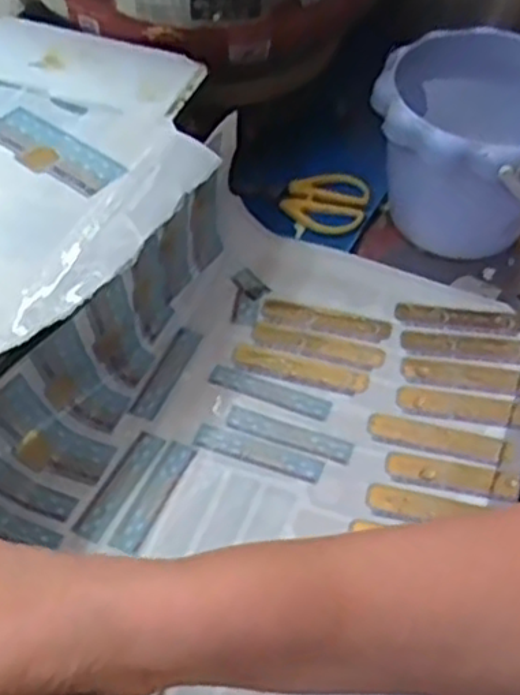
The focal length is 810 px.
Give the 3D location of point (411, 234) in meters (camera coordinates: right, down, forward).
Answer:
(0.120, -0.087, 0.673)

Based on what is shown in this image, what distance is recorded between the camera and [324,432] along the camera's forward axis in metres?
0.53

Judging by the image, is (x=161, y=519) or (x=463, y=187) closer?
(x=161, y=519)

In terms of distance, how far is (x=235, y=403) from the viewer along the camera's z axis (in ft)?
1.76

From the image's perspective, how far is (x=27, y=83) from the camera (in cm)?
53.6

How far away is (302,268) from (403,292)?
0.254 feet

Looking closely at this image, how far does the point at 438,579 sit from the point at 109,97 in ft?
1.20

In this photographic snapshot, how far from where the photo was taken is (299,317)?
1.955 ft

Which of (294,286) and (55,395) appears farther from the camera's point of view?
(294,286)

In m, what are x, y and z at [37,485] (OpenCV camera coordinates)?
(-0.137, 0.085, 0.488)

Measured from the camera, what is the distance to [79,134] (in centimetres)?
50.3

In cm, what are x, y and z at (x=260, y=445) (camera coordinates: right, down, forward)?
(0.0, 6.3, 51.5)

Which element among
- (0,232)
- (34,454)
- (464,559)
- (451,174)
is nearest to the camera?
(464,559)

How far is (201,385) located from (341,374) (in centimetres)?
9.6

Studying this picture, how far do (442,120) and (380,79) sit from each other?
120 millimetres

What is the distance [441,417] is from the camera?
1.766 ft

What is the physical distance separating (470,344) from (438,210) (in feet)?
0.34

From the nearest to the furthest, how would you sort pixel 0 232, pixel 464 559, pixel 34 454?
1. pixel 464 559
2. pixel 0 232
3. pixel 34 454

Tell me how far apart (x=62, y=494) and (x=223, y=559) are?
222 millimetres

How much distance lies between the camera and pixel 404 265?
0.64 m

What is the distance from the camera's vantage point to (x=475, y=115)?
2.214 feet

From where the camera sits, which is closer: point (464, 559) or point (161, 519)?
point (464, 559)

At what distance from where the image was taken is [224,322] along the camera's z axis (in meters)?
0.59
